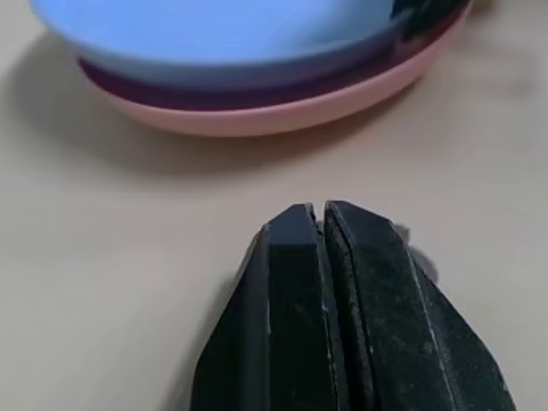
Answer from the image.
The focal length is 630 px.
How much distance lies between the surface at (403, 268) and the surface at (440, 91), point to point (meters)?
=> Looks like 0.216m.
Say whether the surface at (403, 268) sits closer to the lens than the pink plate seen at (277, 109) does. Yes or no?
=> yes
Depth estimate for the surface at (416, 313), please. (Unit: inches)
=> Close to 2.7in.
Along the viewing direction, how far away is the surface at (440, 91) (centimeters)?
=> Depth: 27.4cm.
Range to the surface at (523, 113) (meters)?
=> Roughly 0.256m from the viewpoint.
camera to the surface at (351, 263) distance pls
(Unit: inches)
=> 2.9in from the camera.
